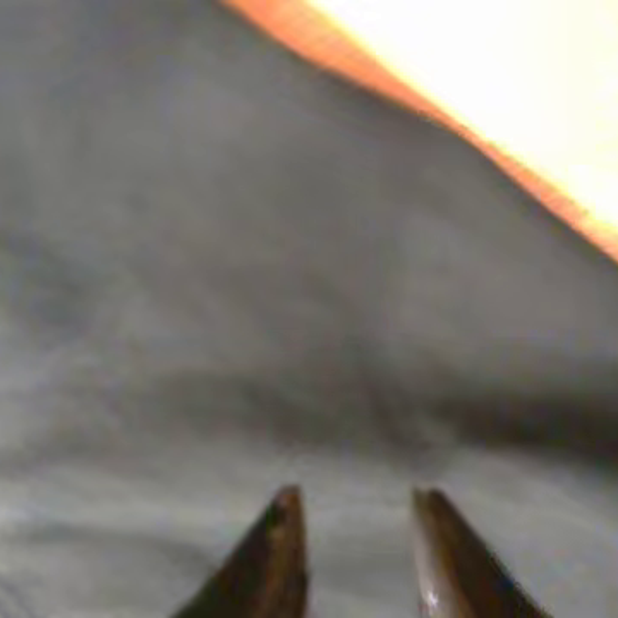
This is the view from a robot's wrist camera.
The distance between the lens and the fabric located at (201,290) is 7.2 inches.
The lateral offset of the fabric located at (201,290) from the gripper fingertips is 2.2 inches left.
